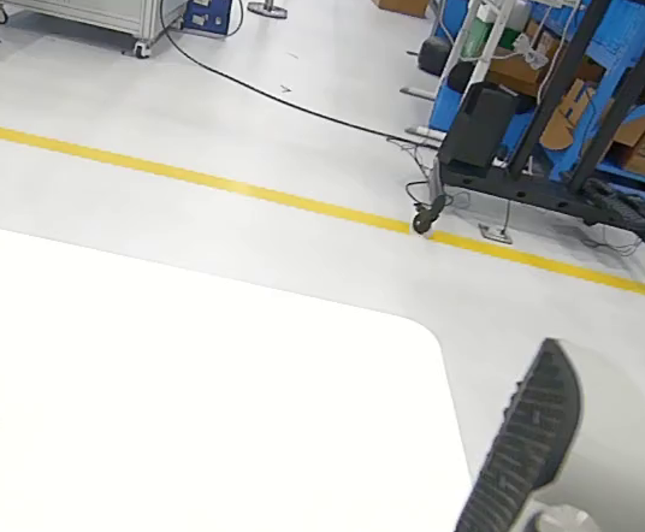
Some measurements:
Q: depth of the point at (x=406, y=297)
a. 1.9 m
b. 1.3 m
c. 2.8 m
d. 4.1 m
A: a
Q: Please report the distance between the lens and the point at (x=217, y=356).
a. 0.1 m
b. 0.4 m
c. 0.2 m
d. 0.8 m
A: b
Q: From this vantage point, how far off is the point at (x=524, y=86)?
a. 3.1 m
b. 6.6 m
A: a
Q: I want to know how far the point at (x=406, y=297) is from the point at (x=524, y=86).
a. 1.1 m
b. 4.1 m
c. 2.6 m
d. 1.7 m
A: d
Q: Where along the depth axis is the point at (x=471, y=352), counting from the camera?
a. 0.2 m
b. 0.9 m
c. 1.7 m
d. 0.4 m
A: c
Q: How far back from the lens is the point at (x=407, y=31)?
a. 5.3 m
b. 2.8 m
A: a
